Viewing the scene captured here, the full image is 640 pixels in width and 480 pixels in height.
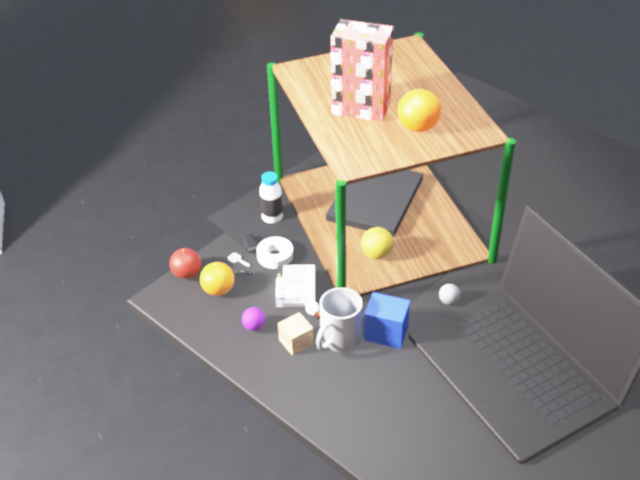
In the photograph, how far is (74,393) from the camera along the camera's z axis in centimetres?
239.0

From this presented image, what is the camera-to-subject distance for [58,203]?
2.97 metres

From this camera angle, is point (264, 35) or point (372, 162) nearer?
point (372, 162)

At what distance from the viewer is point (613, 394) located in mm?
1511

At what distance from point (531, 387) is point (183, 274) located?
68.5 cm

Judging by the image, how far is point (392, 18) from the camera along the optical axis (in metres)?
3.82

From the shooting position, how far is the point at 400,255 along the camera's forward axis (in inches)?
70.29

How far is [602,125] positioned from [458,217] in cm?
158.2

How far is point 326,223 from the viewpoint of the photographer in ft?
6.10

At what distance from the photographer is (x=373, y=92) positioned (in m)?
1.59

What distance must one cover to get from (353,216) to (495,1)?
2.39 meters

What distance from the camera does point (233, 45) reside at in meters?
3.68

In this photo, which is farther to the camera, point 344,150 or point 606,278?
point 344,150

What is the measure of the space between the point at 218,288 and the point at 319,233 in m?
0.26

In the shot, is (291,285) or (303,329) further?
(291,285)

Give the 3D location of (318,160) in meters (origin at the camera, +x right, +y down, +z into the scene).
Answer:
(-0.003, -0.181, 2.032)

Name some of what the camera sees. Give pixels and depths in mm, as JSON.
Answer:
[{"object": "mug", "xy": [340, 328], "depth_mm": 1575}, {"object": "box", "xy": [295, 285], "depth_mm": 1703}]

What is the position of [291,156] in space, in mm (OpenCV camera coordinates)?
(-100, -292, 3128)
